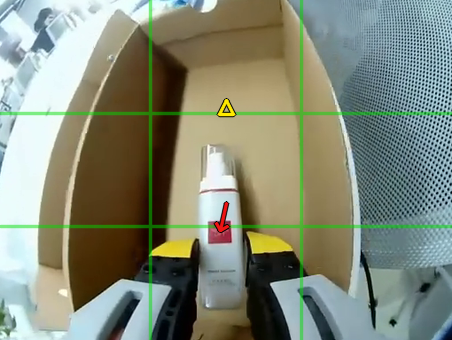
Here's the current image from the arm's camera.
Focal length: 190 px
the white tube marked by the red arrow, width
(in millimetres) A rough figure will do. approximately 26 millimetres
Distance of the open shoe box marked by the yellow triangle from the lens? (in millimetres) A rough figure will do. approximately 192 millimetres
